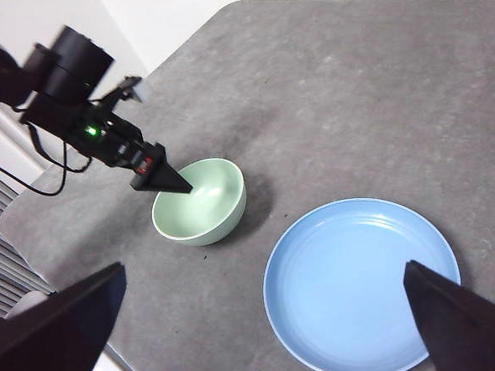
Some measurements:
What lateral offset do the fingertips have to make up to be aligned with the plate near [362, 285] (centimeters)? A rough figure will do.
10 centimeters to the right

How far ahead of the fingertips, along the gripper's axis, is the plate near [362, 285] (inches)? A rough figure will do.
approximately 9 inches

